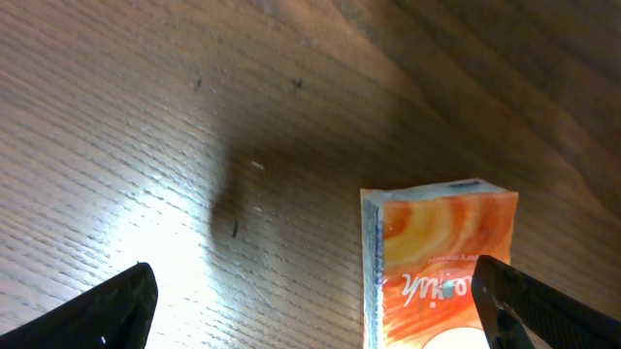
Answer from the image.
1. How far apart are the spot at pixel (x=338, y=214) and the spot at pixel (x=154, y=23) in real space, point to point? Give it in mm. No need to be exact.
103
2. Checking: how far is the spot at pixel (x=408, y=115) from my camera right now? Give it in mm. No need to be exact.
129
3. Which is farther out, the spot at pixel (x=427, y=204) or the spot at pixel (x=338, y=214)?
spot at pixel (x=338, y=214)
